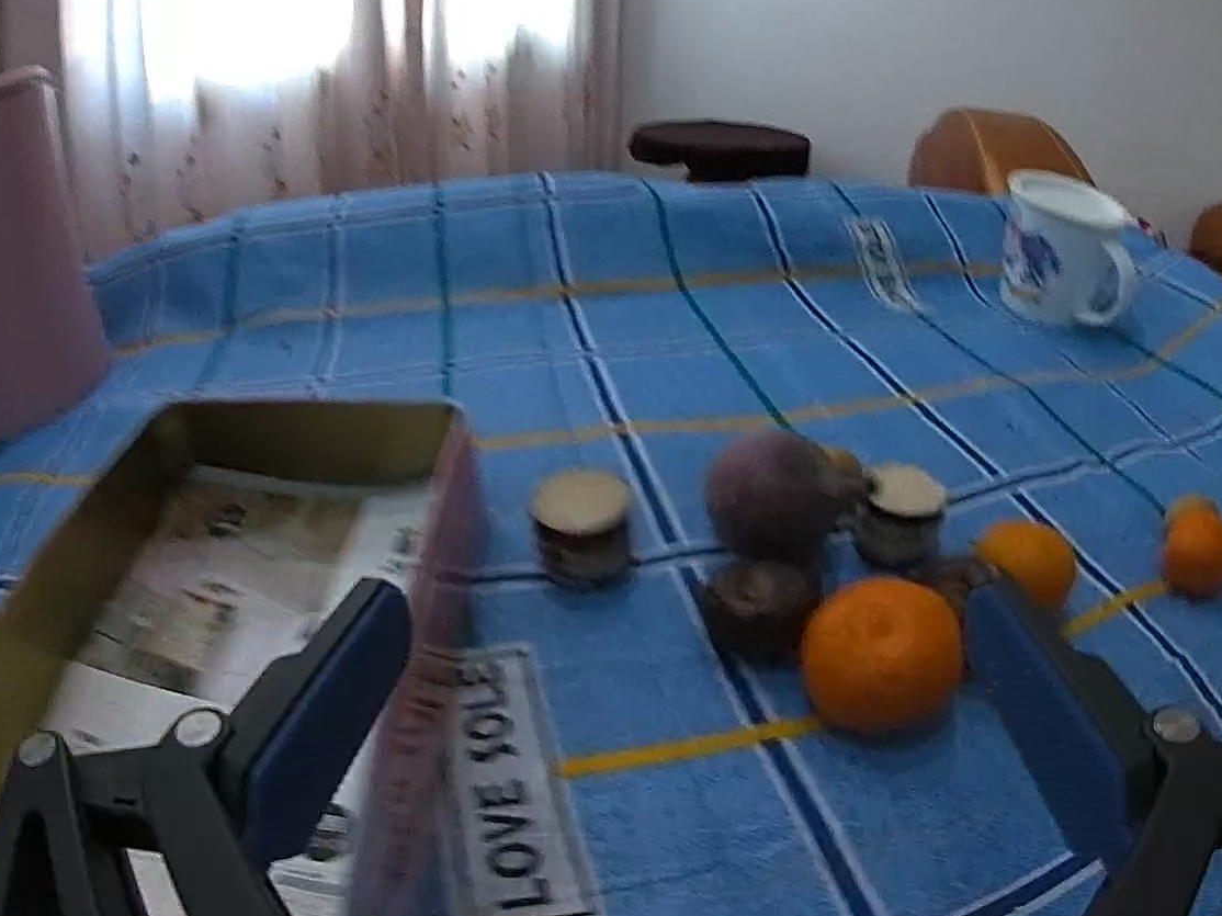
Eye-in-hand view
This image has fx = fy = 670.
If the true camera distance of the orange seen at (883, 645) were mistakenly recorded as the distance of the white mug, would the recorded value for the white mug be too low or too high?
too low
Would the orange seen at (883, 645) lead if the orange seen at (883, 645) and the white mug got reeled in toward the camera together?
yes
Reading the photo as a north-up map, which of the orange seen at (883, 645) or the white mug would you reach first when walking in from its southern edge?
the orange
